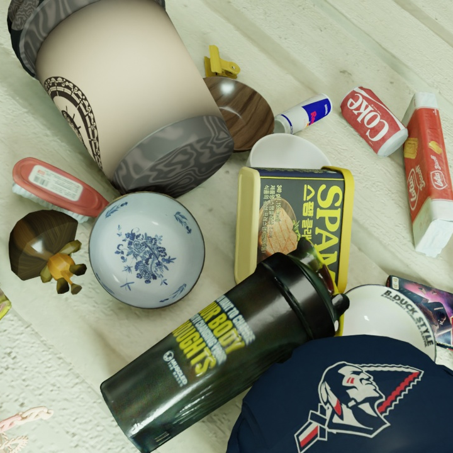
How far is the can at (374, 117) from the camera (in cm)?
80.4
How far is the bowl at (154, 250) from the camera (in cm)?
57.4
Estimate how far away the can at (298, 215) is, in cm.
60.8
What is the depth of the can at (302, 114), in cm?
77.6
